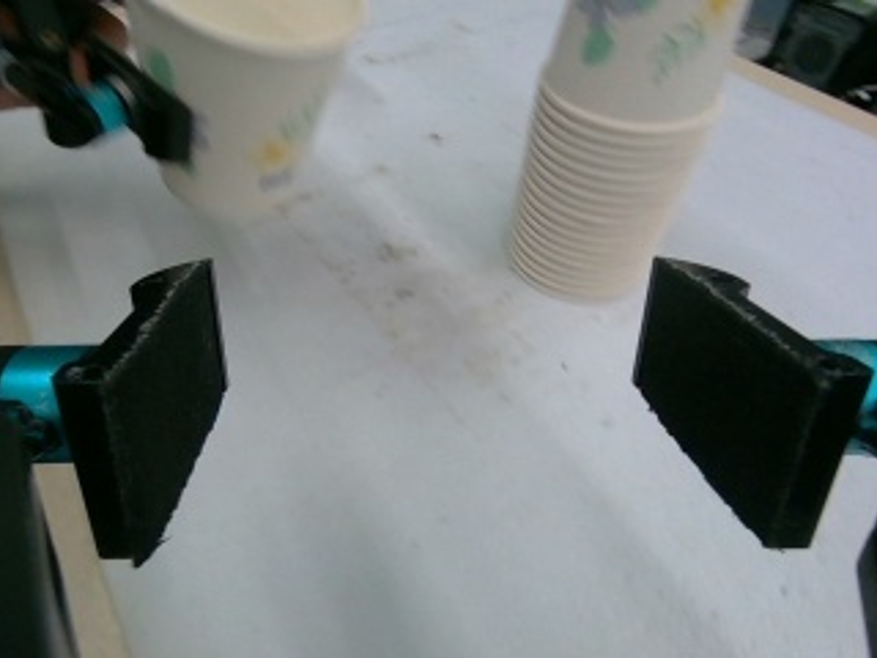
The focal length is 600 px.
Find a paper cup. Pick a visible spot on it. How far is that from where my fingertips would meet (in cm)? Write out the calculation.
Where the fingertips would meet: pixel (430, 362), depth ≈ 11.2 cm
Paper cup: pixel (639, 58), depth ≈ 20.7 cm
Forward = object depth - fingertip depth = 20.7 - 11.2 = 9.5 cm
Right of the fingertips ≈ 8.1 cm
Down from the fingertips ≈ -10.1 cm
Distance = √(forward² + right² + down²) = √(9.5² + 8.1² + (-10.1)²) = 16.1 cm
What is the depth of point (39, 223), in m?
0.332
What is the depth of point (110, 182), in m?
0.357
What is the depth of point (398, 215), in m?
0.335
